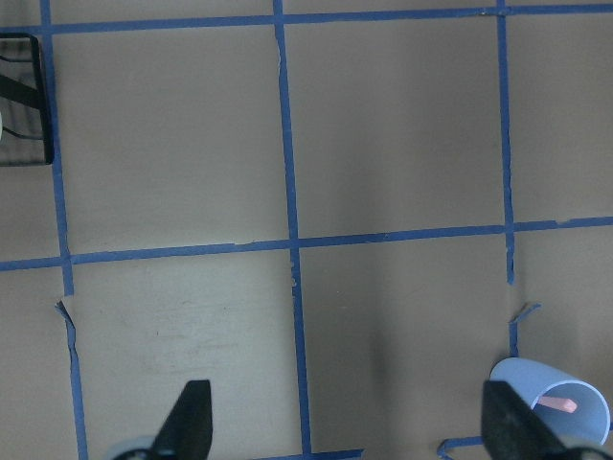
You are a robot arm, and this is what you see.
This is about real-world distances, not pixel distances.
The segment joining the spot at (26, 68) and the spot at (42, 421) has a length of 37.2 cm.
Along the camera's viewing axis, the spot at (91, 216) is 46.9 cm out.
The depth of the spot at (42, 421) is 47.5 cm.
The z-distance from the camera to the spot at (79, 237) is 46.9 cm.
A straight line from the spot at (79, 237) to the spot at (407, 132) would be 37.0 cm long.
